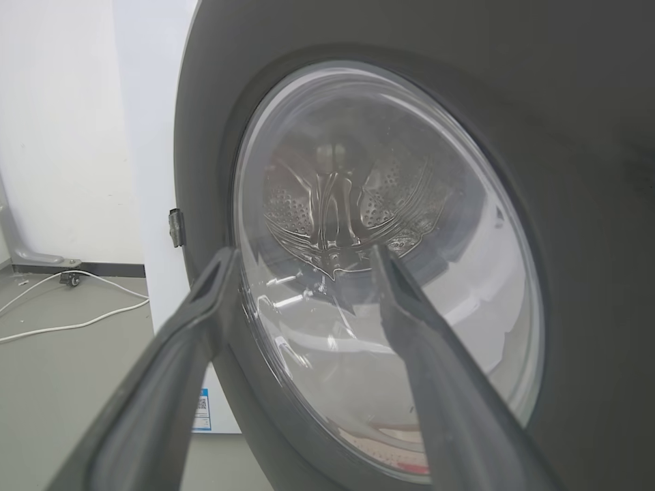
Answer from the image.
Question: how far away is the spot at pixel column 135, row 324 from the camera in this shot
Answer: I'd estimate 91.4 centimeters.

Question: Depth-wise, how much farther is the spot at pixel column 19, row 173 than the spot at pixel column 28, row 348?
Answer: I'd say 14.0 centimeters.

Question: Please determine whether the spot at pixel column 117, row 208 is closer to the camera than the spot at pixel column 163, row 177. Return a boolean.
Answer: False

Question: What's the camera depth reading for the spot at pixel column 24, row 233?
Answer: It's 101.5 centimeters away.

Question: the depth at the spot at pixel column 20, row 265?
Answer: Estimated at 103.6 centimeters.

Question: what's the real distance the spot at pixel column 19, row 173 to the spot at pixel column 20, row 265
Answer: About 31.5 centimeters, straight-line.

